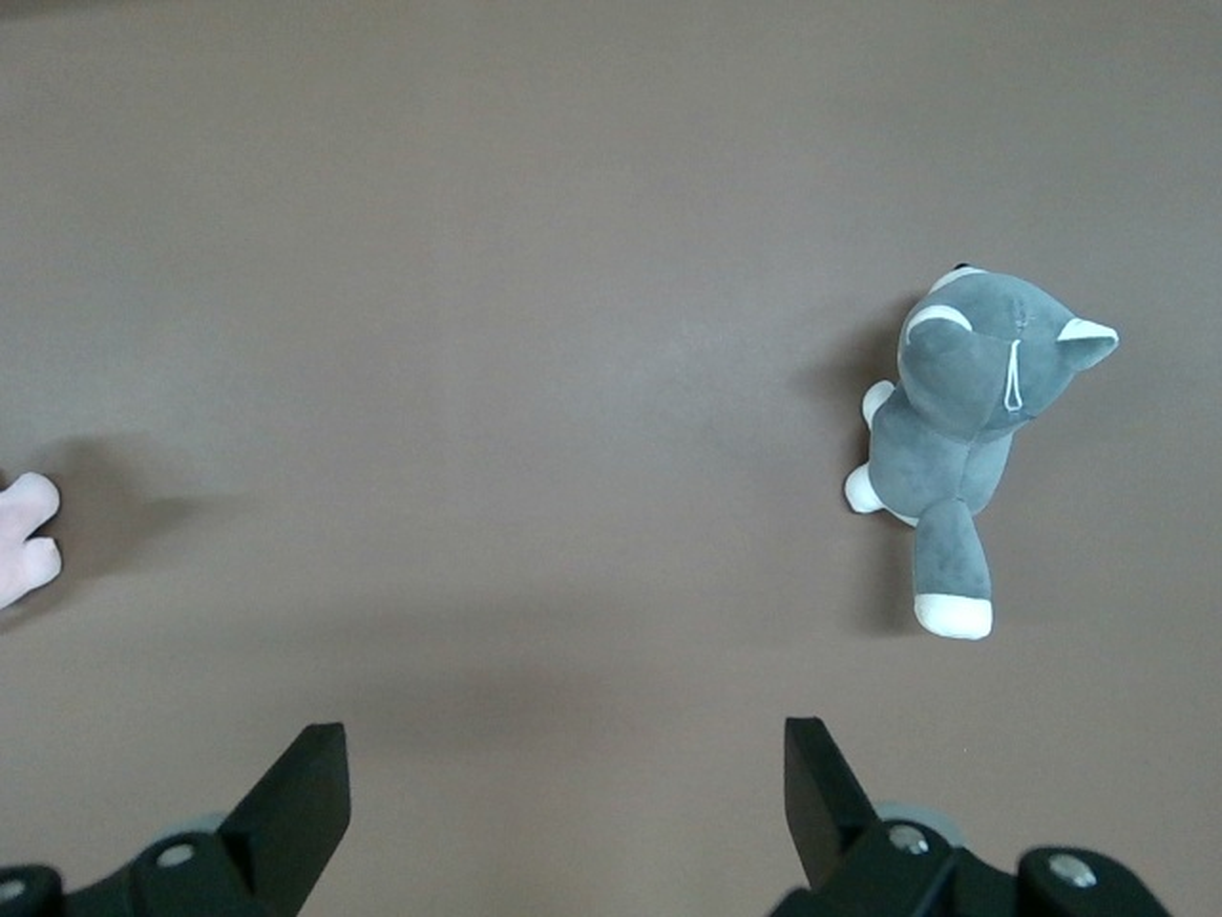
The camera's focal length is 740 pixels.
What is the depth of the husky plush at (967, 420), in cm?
52.0
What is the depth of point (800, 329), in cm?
63.2
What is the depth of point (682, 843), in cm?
63.2
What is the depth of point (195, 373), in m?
0.628
